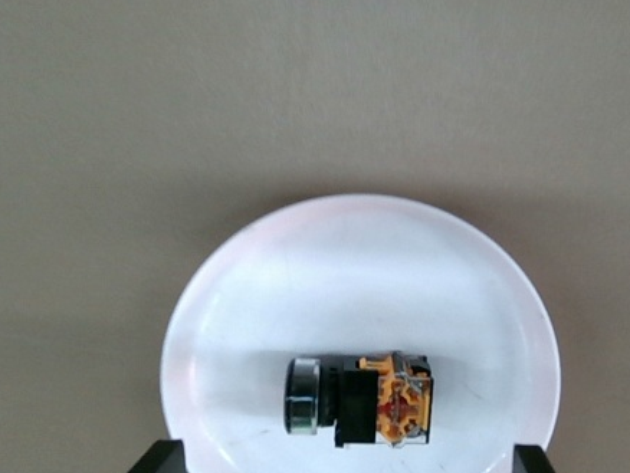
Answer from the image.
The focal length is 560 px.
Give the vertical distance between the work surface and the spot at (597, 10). About 0.000 m
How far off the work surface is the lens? About 0.257 m
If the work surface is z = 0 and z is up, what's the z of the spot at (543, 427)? About 0.016 m
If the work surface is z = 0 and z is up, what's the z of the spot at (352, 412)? About 0.029 m
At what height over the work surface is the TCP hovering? About 0.108 m
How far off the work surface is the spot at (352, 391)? About 0.026 m
